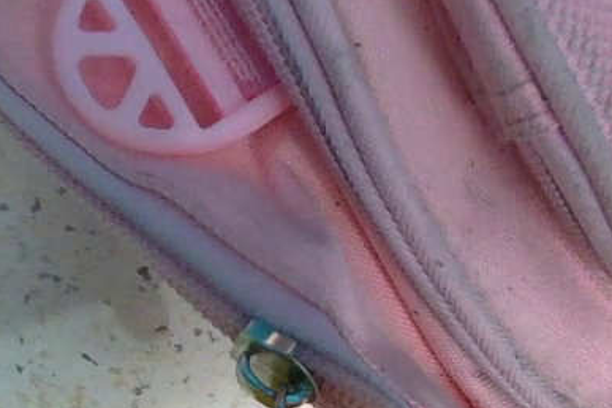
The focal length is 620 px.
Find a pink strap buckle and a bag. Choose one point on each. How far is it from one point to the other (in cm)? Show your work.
Pink strap buckle: pixel (160, 64), depth ≈ 7.7 cm
Bag: pixel (442, 124), depth ≈ 8.3 cm
Gap in the image plane ≈ 3.7 cm
Depth gap = 8.3 − 7.7 = 0.6 cm
Total distance = √(gap in the image plane² + depth gap²) = √(3.7² + 0.6²) = 3.7 cm
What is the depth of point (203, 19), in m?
0.076
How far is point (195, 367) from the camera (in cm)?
13.2
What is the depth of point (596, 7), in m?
0.082
